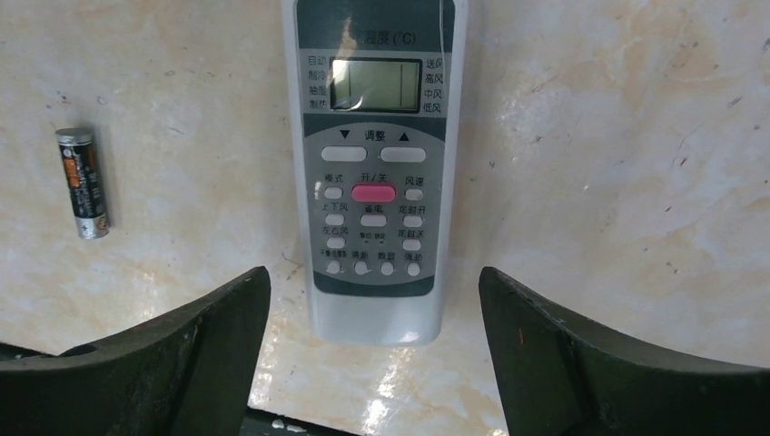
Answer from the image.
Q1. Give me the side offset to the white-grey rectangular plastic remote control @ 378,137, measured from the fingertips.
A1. 2 mm right

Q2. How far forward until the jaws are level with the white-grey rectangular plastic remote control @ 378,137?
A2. ~20 mm

